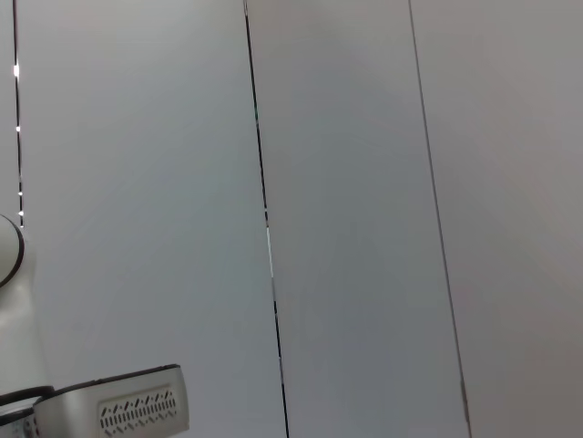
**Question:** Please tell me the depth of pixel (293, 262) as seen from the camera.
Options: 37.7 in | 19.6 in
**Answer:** 37.7 in

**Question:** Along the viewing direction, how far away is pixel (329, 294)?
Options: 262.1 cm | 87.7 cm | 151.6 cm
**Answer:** 87.7 cm

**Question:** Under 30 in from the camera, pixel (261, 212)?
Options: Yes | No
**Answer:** No

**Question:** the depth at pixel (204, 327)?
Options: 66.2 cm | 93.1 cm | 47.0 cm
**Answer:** 93.1 cm

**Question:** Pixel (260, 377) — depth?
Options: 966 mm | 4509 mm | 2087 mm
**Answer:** 966 mm

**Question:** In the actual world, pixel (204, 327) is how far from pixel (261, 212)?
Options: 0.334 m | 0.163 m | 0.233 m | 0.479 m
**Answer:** 0.233 m

